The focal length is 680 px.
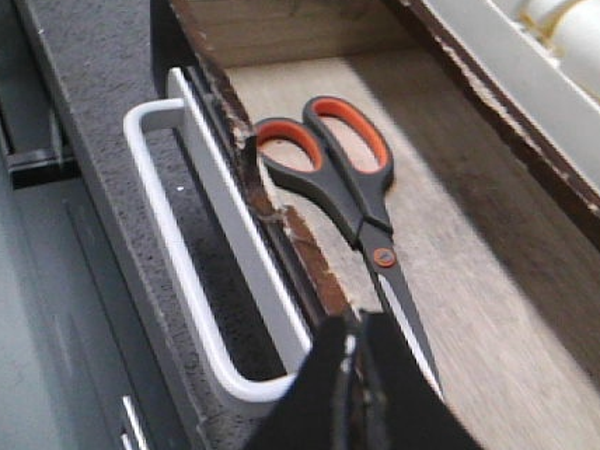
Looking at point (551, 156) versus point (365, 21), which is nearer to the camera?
point (551, 156)

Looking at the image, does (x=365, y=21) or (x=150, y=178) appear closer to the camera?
(x=150, y=178)

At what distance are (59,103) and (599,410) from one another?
0.477 m

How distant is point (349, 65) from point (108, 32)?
29.4 centimetres

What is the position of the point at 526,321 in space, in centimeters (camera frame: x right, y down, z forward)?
(10.8, 4.6, 32.3)

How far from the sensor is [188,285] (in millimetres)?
260

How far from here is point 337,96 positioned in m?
0.417

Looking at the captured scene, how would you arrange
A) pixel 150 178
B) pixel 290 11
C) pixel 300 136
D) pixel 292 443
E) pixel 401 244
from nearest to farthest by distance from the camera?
pixel 292 443, pixel 150 178, pixel 401 244, pixel 300 136, pixel 290 11

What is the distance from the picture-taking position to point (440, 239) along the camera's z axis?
350 mm

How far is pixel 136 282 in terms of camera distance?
47.0cm

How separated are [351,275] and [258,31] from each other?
16.6 cm

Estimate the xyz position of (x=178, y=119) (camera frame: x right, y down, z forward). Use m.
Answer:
(-0.058, -0.051, 0.333)

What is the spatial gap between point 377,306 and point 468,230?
0.250 ft

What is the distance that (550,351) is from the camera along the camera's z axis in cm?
31.4

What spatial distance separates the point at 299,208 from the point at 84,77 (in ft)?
1.059

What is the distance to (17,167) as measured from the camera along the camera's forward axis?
831mm

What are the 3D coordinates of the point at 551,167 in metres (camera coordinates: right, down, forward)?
(0.104, -0.023, 0.275)

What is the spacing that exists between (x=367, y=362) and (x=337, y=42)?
0.364m

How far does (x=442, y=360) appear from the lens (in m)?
0.301

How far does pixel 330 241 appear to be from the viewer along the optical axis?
1.108 feet

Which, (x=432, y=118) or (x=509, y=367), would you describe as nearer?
(x=509, y=367)

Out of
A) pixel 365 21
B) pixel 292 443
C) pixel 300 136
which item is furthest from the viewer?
pixel 365 21

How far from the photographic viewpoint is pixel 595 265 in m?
0.356
